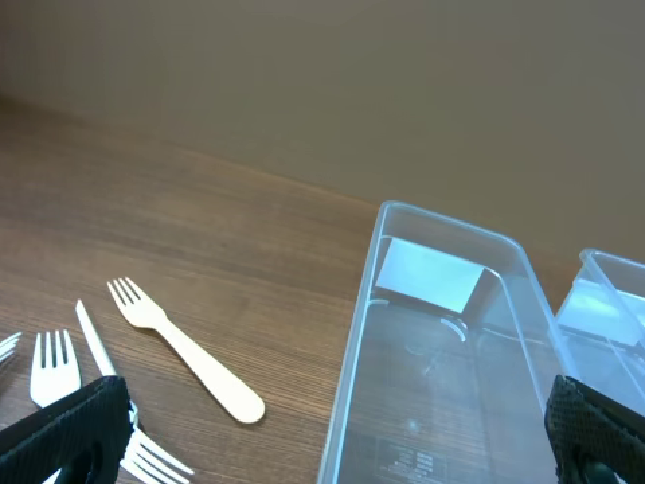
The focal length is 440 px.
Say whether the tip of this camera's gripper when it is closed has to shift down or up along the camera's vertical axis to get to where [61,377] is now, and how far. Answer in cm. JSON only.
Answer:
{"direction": "down", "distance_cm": 5.0}

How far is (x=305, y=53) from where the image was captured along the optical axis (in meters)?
0.550

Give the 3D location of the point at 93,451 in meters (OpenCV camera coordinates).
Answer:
(-0.044, 0.040, 0.084)

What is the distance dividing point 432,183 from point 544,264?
0.641 ft

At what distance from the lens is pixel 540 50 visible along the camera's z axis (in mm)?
505

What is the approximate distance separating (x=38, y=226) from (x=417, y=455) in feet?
1.228

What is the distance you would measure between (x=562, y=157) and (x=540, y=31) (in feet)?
0.530

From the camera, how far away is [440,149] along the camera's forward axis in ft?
1.904

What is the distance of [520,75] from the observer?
521 mm

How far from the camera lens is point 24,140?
0.538 m

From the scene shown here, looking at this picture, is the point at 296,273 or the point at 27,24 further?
the point at 27,24

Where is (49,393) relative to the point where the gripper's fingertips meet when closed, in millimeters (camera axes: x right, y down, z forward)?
(-166, 56, 170)

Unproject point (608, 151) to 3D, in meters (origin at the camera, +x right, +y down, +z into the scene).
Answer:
(0.371, -0.118, 0.546)

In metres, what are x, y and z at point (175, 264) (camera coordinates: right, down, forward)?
(-0.134, 0.020, 0.404)

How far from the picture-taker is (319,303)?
0.405m

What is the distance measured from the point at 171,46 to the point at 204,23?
0.056 metres

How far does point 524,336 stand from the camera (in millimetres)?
327

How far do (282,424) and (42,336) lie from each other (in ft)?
0.570

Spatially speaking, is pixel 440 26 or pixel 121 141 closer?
pixel 440 26

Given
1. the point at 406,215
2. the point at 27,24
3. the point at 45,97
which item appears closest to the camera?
the point at 406,215

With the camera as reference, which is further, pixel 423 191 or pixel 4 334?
pixel 423 191

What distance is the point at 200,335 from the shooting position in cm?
33.7

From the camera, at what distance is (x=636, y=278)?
1.365 feet

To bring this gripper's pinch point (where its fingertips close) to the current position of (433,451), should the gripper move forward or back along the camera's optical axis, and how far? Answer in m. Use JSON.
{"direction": "forward", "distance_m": 0.200}

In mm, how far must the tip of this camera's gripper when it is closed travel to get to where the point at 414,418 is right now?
249

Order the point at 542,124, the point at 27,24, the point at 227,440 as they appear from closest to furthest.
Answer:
the point at 227,440
the point at 542,124
the point at 27,24

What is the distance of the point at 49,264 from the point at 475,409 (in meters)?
0.363
